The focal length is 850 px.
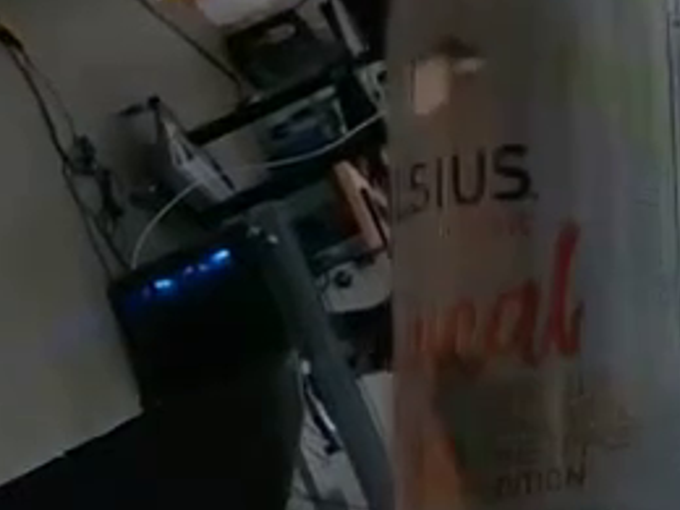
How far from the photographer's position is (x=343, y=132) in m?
3.524

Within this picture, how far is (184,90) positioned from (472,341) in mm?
4492

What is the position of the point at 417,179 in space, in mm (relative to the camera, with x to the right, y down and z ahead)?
(11, -10, 116)

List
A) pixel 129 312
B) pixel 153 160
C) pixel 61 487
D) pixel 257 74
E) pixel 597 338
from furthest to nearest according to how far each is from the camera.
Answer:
pixel 257 74 > pixel 153 160 > pixel 129 312 > pixel 597 338 > pixel 61 487

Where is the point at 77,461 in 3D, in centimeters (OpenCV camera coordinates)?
(-2.2, 1.8, 8.0)

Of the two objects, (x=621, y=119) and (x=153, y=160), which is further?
(x=153, y=160)

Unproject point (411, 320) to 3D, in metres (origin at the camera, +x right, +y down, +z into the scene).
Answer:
(0.010, 0.009, 0.115)

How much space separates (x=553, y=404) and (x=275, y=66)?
4.982 metres

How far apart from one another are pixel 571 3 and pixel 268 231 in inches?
109.66

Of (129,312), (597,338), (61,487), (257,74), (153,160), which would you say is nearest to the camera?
(61,487)

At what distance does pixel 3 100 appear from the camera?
2.901m

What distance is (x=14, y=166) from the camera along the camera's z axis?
9.163 ft

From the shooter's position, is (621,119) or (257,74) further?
(257,74)

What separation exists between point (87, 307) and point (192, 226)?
2.687 ft

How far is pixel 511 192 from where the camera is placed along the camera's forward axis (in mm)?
106

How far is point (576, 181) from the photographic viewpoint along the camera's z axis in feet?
0.337

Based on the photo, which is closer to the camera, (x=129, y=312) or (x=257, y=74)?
(x=129, y=312)

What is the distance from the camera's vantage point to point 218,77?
5.140m

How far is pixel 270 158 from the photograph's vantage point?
3.683m

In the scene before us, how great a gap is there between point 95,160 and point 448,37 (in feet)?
10.752

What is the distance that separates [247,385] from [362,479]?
308.9cm

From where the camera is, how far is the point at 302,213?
3.091 meters

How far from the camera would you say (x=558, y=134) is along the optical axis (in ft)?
0.341
